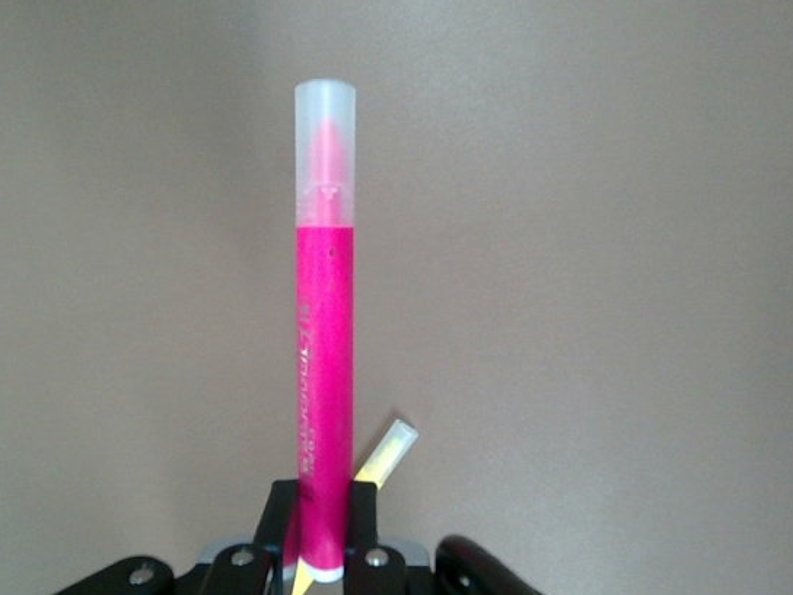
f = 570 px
If I'm looking through this camera, how far away is the magenta pen? Give it in centimeters. Reply in plain English. Answer: The magenta pen sits about 13.2 centimeters away.
Is the magenta pen's width bigger than 3 centimeters? True or false? Answer: False.
What's the real length of the magenta pen, longest dimension? Give it in centimeters. Reply in plain English. Answer: close to 12.5 centimeters
